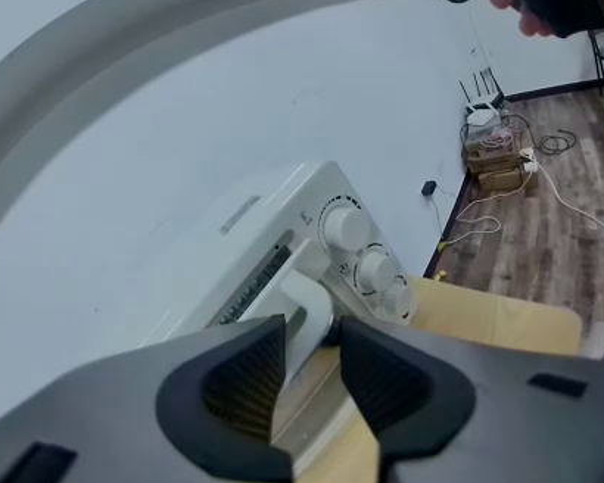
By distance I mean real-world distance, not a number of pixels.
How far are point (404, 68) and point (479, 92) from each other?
3.105 ft

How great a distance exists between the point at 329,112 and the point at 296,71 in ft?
0.57

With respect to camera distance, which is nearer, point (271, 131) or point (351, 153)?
point (271, 131)

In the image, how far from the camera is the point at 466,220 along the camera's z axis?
1157mm

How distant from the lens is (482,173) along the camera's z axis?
114.9 cm

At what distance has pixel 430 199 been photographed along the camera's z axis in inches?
40.84

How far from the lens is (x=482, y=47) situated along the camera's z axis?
1.17 meters

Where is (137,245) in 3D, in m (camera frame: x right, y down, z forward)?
(-0.376, 0.019, 0.454)

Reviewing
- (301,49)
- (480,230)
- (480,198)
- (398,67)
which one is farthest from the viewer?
(480,198)

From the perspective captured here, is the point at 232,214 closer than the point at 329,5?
Yes

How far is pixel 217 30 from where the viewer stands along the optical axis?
436mm

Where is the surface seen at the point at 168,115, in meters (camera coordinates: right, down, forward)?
(-0.325, -0.290, 0.437)

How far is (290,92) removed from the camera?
58.0 cm

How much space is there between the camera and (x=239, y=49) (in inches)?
18.91

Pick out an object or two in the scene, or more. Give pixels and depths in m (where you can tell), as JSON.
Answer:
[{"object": "handle", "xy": [315, 312]}, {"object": "knobs", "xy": [352, 227], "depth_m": 0.182}]

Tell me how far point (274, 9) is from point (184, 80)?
1.366ft

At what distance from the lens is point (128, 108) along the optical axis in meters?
0.39

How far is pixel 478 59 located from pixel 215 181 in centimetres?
239.5
